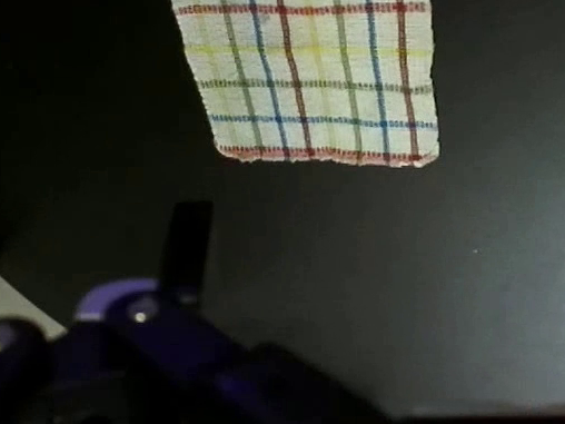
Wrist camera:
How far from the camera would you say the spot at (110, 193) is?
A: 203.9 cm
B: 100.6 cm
B: 100.6 cm
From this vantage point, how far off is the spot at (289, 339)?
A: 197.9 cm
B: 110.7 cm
B: 110.7 cm
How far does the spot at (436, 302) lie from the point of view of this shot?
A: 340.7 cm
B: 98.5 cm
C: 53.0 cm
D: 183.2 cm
B: 98.5 cm
